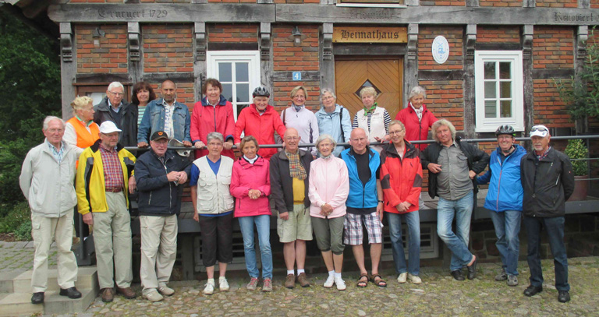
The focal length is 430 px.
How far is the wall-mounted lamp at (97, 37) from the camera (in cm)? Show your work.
Endpoints: (98, 26), (98, 46)
True size ≈ 31.3 cm
Apparent size = 46 − 26 = 20 px
Depth = focal length × true size / apparent size = 430 × 31.3 / 20 = 673.0 cm
